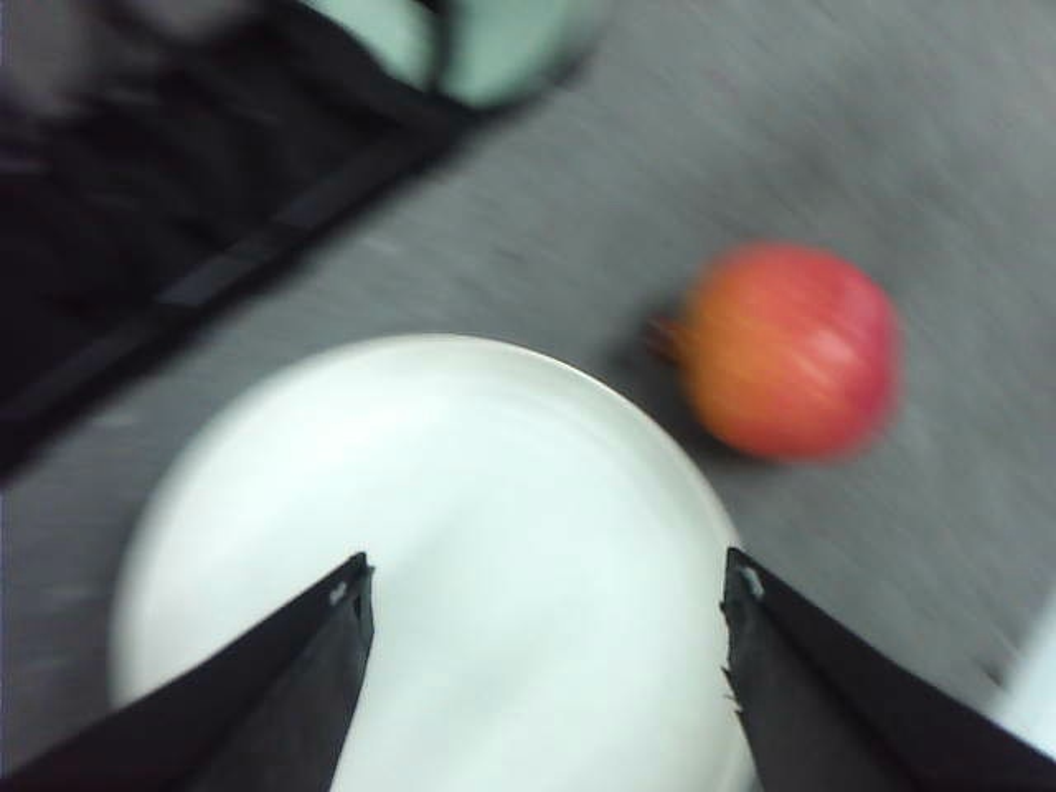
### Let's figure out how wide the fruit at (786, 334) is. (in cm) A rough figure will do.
8 cm

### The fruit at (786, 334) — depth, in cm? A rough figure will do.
26 cm

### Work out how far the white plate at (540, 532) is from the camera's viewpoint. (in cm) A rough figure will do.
29 cm

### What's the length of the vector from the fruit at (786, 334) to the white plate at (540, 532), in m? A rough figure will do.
0.12 m

